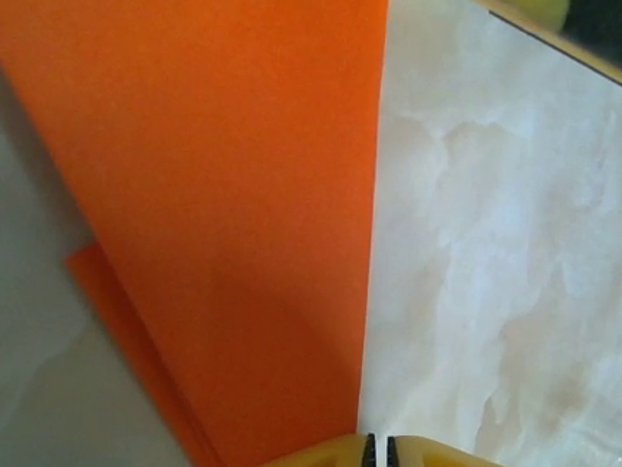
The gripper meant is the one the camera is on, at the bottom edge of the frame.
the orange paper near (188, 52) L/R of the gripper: left
